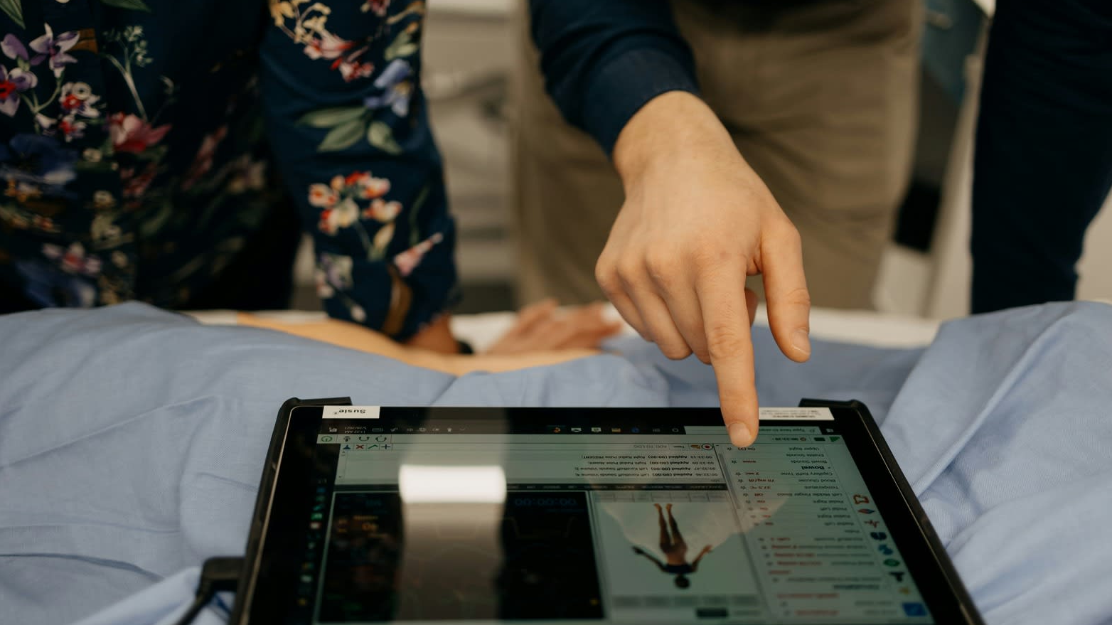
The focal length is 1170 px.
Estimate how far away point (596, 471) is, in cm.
54.0
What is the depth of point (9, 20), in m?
0.610
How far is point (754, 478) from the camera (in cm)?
54.2
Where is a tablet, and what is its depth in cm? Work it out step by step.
Location: (595, 574)
Opposite edges: (249, 568), (966, 594)
Apparent size = sqrt((966 - 249)^2 + (594 - 568)^2) = 717 px
True size: about 30.0 cm
Distance = focal length * true size / apparent size = 1170 * 30.0 / 717 = 49.0 cm
